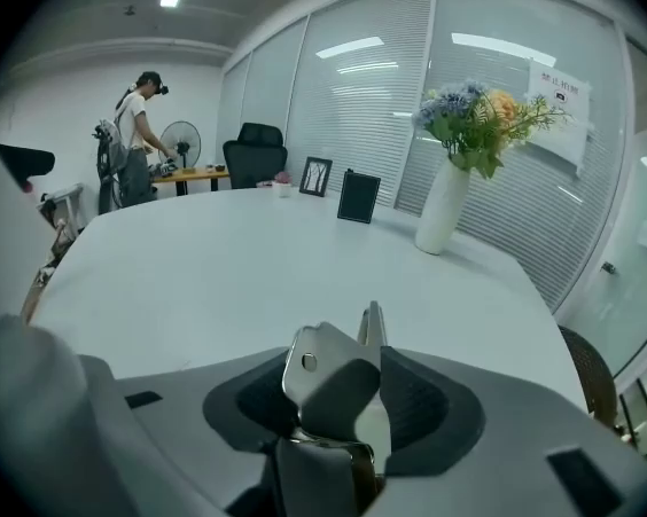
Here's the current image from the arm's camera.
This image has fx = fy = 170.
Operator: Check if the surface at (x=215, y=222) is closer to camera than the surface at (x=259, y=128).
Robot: yes
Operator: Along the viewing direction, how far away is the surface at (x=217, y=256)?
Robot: The surface at (x=217, y=256) has a depth from the camera of 21.1 cm.
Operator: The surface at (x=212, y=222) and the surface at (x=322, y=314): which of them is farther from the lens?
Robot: Seen from the camera, of the surface at (x=212, y=222) and the surface at (x=322, y=314) the further one is the surface at (x=212, y=222).
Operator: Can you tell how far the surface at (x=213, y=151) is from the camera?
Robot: The depth at the surface at (x=213, y=151) is 257.1 cm.
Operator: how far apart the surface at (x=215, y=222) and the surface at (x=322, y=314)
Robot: The Euclidean distance from the surface at (x=215, y=222) to the surface at (x=322, y=314) measures 29.0 cm.
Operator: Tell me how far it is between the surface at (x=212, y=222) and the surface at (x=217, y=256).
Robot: The real-world distance between the surface at (x=212, y=222) and the surface at (x=217, y=256) is approximately 14.3 cm.
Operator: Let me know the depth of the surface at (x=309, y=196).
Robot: The surface at (x=309, y=196) has a depth from the camera of 64.9 cm.
